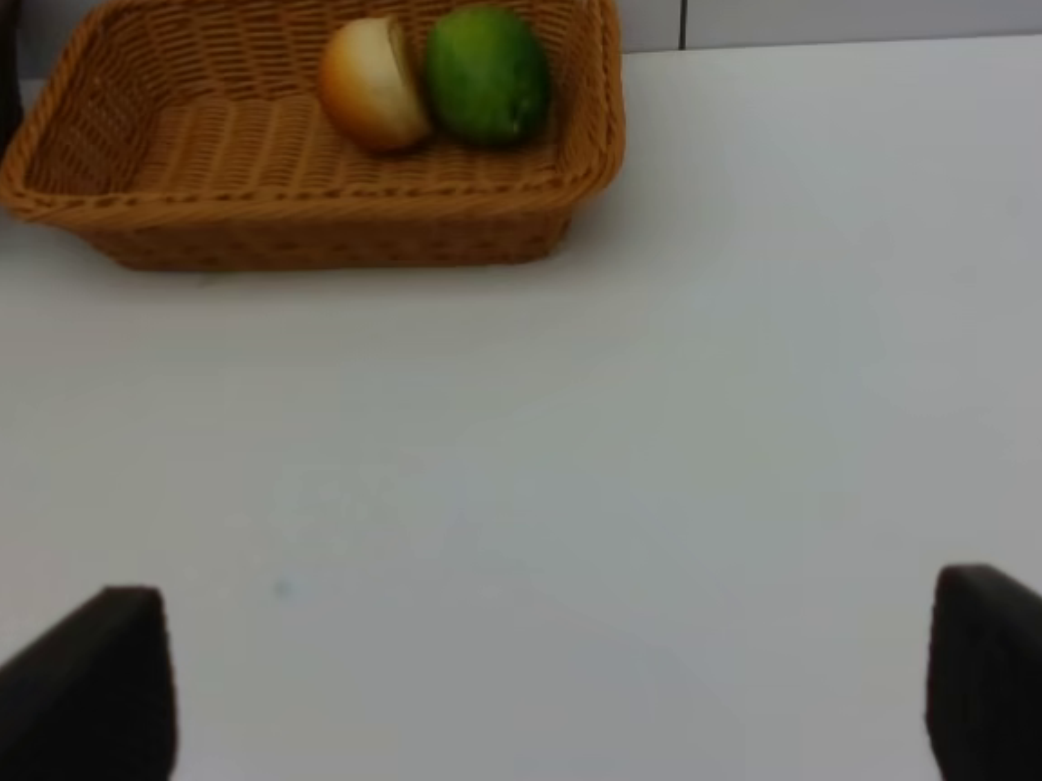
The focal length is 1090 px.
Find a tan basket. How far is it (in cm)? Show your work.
Position in the image: (172, 203)
Edge pixels: (13, 142), (625, 114)
Apparent size = sqrt((625 - 13)**2 + (142 - 114)**2) = 613 px
Real size ~ 27.8 cm
Depth = focal length * real size / apparent size = 1090 * 27.8 / 613 = 49.4 cm
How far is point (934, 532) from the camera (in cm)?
39.6
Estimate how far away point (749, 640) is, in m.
0.37
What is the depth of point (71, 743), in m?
0.10
